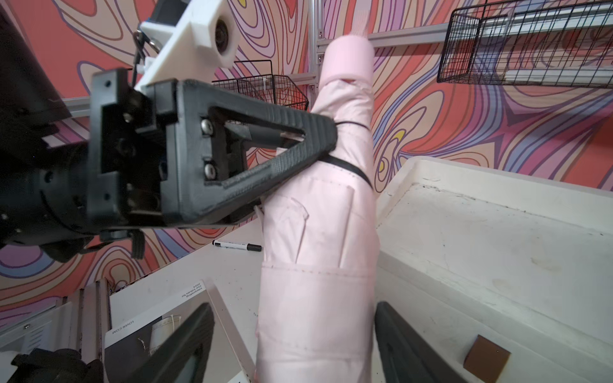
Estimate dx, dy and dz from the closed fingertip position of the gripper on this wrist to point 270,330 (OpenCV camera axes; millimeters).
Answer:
(-11, 3, -7)

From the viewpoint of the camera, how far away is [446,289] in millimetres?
192

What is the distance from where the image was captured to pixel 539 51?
388 mm

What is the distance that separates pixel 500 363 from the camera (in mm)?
178

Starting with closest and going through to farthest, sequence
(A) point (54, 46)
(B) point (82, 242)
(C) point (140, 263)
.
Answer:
(B) point (82, 242) → (A) point (54, 46) → (C) point (140, 263)

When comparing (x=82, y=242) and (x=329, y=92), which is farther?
(x=82, y=242)

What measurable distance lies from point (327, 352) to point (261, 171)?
0.243 feet

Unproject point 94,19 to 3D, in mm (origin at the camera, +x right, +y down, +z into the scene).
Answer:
(-362, -289, 386)

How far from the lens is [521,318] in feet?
0.53

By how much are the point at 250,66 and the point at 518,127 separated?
24.83 inches

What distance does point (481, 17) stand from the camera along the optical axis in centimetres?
40.2

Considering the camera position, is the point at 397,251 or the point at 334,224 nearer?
the point at 334,224

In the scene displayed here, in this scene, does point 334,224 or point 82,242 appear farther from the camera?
point 82,242

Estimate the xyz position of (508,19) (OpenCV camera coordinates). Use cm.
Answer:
(38.2, -28.7, 38.5)

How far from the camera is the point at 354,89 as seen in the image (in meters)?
0.11

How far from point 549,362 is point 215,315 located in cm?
42.3

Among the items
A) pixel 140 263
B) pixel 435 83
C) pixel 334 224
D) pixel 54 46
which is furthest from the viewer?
pixel 140 263

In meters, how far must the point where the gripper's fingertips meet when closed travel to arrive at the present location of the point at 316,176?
0.06

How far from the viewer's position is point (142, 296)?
483 mm

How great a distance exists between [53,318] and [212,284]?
0.32m

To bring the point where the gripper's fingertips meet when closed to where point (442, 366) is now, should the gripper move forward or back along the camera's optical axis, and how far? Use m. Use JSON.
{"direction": "back", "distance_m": 0.035}

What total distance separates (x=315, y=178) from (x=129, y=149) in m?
0.09

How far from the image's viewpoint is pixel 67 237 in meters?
0.14

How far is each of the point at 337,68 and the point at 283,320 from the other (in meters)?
0.11

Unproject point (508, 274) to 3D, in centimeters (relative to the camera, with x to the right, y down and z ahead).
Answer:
(20.2, 7.4, 20.4)

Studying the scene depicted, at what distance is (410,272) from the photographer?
0.693 ft

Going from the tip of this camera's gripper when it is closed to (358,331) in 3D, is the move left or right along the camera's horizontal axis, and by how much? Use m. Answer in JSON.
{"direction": "right", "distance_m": 0.024}
